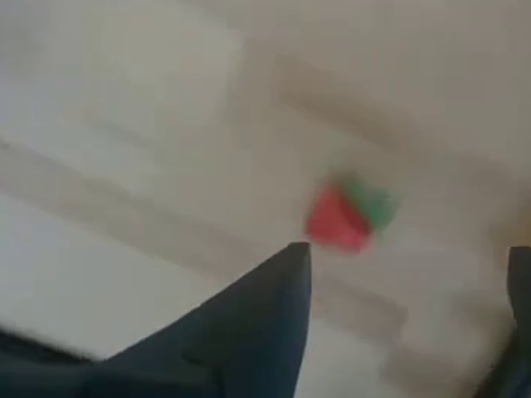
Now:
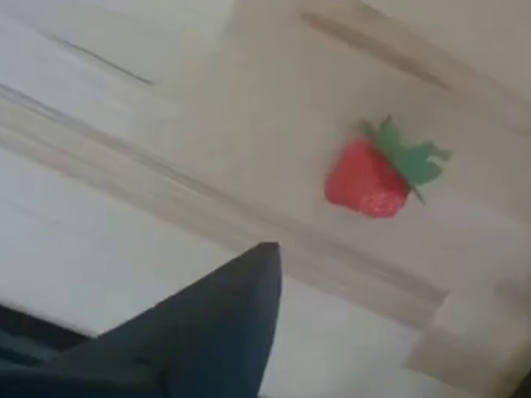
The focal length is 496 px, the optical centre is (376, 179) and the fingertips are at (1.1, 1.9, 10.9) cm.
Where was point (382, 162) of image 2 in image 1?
[350, 208]
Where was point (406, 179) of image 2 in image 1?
[370, 221]
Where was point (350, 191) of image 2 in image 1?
[324, 232]
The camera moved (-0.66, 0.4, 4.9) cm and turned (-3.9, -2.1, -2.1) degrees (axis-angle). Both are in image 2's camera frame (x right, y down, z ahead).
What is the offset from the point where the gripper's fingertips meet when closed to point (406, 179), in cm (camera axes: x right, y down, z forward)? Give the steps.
In image 1: (370, 221)
Lens distortion: small
With the camera's turn undone = (370, 221) rotated by (3.9, 2.1, 2.1) degrees = (387, 187)
Shift in x = 387 − 406 = -19 px
Pixels from centre = 387 − 376 = 11 px
Depth = (focal length × move right − pixels from centre × move ahead) / shift = (496 × (-0.66) − 11 × 4.9) / (-19) = (-327.36 − 53.9) / (-19) = -381.26 / (-19) = 20.1 cm
Right of the camera = (x − centre x) × depth / focal length = (406 − 376) × 20.1 / 496 = 1.2 cm
Down from the camera = (y − centre y) × depth / focal length = (179 − 179) × 20.1 / 496 = 0.0 cm
From the fingertips = (right, down, depth) − fingertips = (1.2, 0.0, 20.1) − (1.1, 1.9, 10.9) = (0.1, -1.9, 9.2) cm
Between the fingers? no
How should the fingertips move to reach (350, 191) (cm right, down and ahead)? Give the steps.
In image 1: (324, 232)
Lens distortion: small
With the camera's turn undone = (324, 232) rotated by (3.9, 2.1, 2.1) degrees = (341, 196)
Shift in x = 341 − 350 = -9 px, too small to triangulate
Depth by eye ≈ 19.5 cm
Right of the camera = (x − centre x) × depth / focal length = (350 − 376) × 19.5 / 496 = -1.0 cm
Down from the camera = (y − centre y) × depth / focal length = (191 − 179) × 19.5 / 496 = 0.5 cm
From the fingertips = (right, down, depth) − fingertips = (-1.0, 0.5, 19.5) − (1.1, 1.9, 10.9) = (-2.1, -1.4, 8.6) cm
Between the fingers? no
